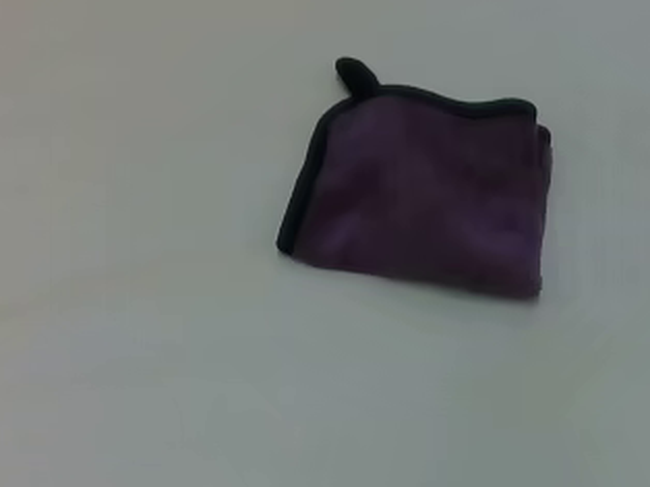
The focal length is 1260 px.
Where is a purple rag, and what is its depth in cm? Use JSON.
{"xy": [419, 187], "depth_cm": 59.5}
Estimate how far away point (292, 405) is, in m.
0.552
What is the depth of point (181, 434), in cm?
54.2
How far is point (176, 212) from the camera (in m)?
0.604
